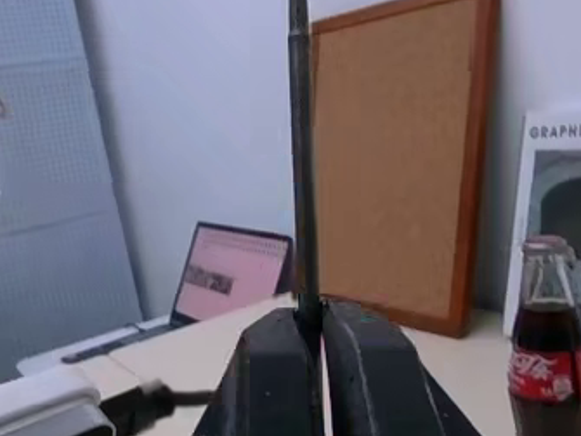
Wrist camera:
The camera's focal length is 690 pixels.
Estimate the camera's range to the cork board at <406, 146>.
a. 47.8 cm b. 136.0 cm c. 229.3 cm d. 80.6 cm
d. 80.6 cm

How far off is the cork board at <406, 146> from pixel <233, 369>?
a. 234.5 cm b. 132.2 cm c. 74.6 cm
c. 74.6 cm

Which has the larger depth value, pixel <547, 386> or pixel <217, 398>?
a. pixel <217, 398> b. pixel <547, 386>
b. pixel <547, 386>

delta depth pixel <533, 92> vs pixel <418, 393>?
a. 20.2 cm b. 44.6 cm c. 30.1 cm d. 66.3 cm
d. 66.3 cm

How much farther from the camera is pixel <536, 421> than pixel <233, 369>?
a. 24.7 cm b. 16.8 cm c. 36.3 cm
c. 36.3 cm

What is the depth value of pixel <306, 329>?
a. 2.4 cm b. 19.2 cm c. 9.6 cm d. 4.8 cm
c. 9.6 cm

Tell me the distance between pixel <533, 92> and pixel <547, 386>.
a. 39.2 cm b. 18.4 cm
a. 39.2 cm

